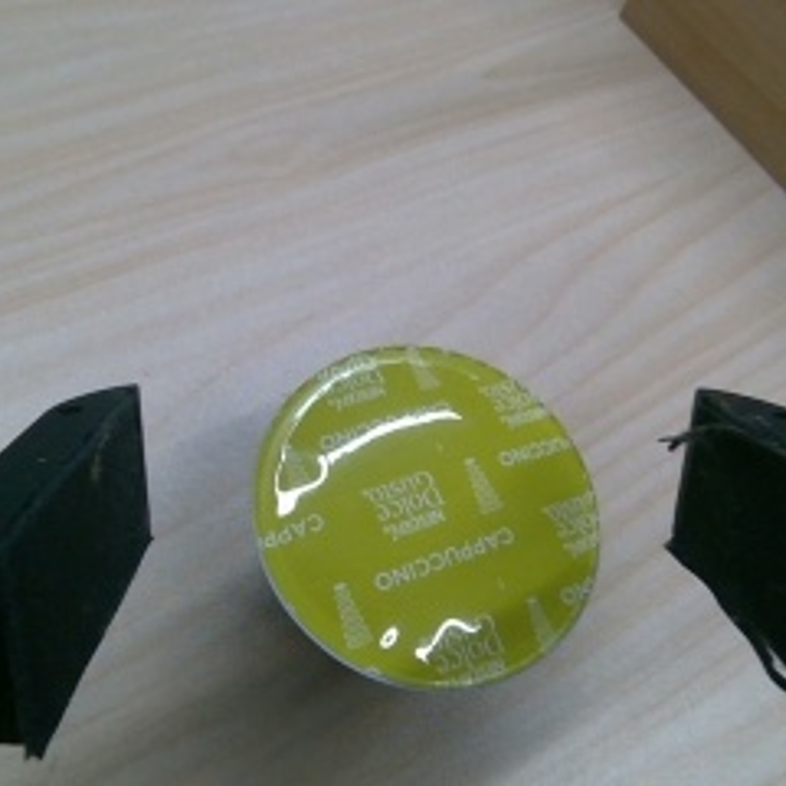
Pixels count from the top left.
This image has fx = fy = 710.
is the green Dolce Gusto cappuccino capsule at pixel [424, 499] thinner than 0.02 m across No.
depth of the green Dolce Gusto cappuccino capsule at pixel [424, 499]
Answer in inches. 4.1 in.
